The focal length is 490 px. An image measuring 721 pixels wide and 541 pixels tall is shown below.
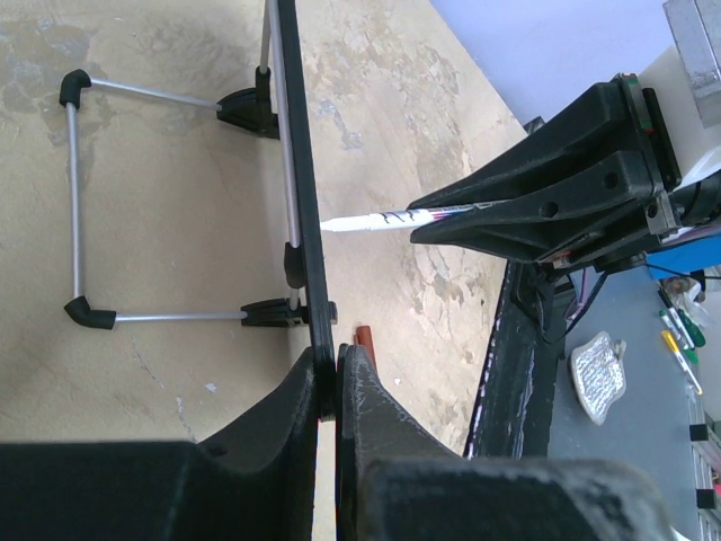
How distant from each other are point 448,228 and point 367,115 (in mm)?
265

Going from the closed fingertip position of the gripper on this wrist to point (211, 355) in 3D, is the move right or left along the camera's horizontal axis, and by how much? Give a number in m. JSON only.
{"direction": "left", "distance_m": 0.087}

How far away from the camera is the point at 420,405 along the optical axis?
413 millimetres

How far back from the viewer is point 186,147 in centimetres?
33.9

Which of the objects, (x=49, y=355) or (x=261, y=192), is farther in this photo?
(x=261, y=192)

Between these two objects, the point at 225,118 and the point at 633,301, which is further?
the point at 633,301

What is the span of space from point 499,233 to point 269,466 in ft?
0.765

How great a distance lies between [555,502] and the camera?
31 mm

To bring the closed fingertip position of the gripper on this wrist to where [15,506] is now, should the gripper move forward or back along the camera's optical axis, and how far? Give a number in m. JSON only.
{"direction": "back", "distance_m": 0.117}

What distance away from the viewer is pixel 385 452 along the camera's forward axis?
74 mm

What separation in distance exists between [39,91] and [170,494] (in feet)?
1.083

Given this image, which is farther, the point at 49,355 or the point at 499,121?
the point at 499,121

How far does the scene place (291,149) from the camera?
0.143m

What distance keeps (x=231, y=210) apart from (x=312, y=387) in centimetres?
26.4

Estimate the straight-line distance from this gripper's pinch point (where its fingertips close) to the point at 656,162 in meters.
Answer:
0.168

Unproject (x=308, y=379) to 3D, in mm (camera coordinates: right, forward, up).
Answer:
(-12, 115, -26)

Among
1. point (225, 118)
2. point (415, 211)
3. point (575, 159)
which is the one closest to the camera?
point (575, 159)

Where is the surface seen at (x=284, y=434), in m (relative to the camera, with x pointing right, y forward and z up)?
(-0.013, 0.082, -0.028)

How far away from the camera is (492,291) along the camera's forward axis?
547 mm

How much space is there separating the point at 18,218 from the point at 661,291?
1031mm

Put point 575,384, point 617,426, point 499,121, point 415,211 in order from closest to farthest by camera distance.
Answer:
point 415,211, point 575,384, point 617,426, point 499,121

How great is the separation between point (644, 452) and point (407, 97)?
0.579 meters

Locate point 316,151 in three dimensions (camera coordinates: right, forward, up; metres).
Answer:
(-0.039, 0.427, 0.104)

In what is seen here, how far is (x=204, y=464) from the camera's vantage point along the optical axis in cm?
3.8

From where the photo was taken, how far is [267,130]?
0.382 m

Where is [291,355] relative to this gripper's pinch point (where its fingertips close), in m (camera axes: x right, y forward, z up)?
(-0.042, 0.195, -0.034)

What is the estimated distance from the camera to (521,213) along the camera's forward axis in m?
0.248
